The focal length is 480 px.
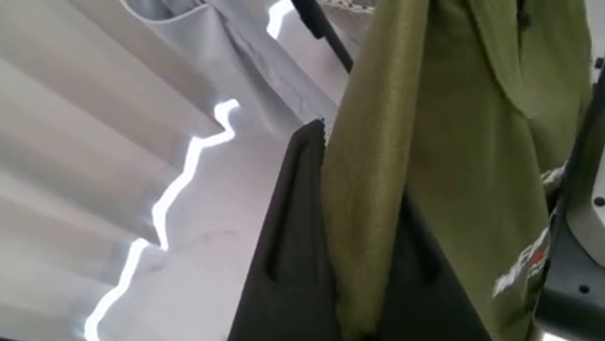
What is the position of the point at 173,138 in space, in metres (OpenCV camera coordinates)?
(-0.417, -0.104, 1.528)

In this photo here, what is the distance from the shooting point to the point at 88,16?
1.20 meters

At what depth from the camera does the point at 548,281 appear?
343mm

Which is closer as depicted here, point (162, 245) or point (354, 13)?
point (354, 13)

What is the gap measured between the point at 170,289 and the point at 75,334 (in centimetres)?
33.8

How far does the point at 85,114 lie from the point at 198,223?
46.8 cm

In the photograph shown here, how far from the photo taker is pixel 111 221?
1.44 m

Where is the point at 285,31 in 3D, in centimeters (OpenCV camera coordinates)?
(-6.1, -50.9, 172.4)

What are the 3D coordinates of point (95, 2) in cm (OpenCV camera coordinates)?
(-53.9, -43.9, 120.7)

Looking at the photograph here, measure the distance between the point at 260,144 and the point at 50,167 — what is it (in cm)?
60.9

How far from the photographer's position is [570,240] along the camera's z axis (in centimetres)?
35.3

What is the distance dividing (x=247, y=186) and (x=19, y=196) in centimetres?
62.0

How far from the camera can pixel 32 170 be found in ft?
3.97

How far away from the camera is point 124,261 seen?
1.53 m

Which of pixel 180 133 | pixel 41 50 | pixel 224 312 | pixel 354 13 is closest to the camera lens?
pixel 354 13

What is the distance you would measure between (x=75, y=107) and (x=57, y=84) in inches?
3.13

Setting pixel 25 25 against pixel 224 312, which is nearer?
pixel 25 25

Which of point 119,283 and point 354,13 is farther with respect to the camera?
point 119,283

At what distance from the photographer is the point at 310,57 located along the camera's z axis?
1.59m

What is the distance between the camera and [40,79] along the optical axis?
1.15 m

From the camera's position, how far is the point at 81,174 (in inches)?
52.02

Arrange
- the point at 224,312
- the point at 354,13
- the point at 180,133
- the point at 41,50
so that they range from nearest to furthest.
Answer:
the point at 354,13 → the point at 41,50 → the point at 224,312 → the point at 180,133

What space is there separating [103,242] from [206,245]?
31.8cm
